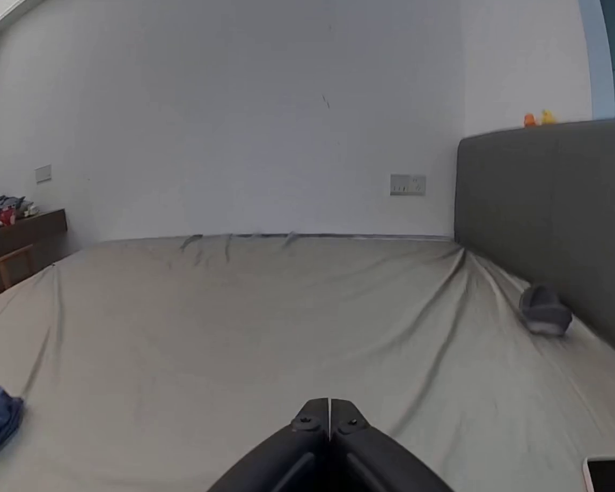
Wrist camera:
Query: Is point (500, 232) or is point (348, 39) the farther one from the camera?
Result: point (348, 39)
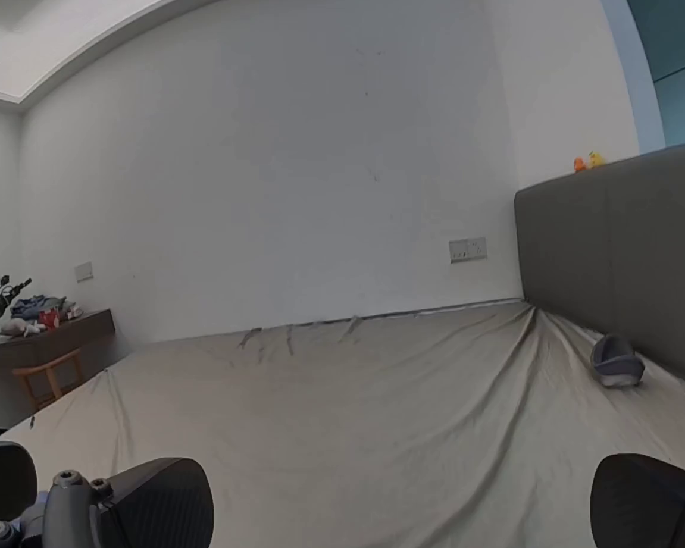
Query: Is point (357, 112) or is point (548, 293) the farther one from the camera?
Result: point (357, 112)
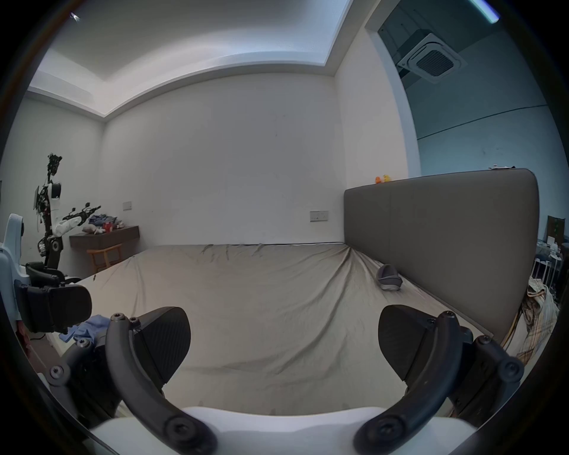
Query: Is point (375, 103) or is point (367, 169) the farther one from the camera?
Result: point (367, 169)
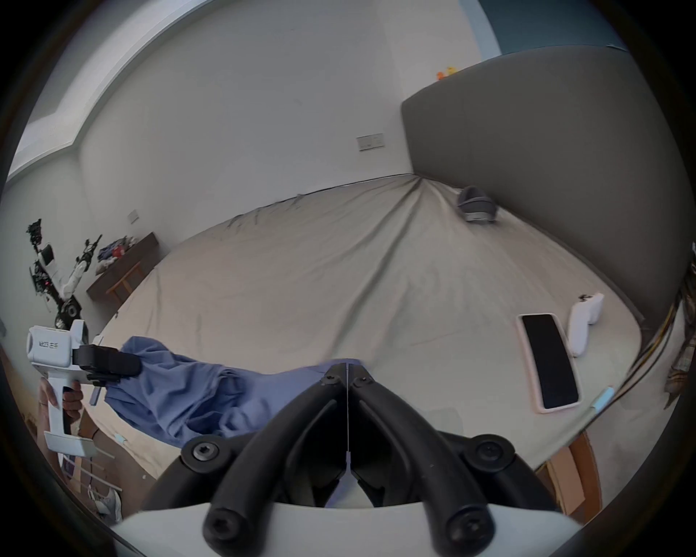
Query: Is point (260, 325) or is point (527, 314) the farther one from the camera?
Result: point (260, 325)
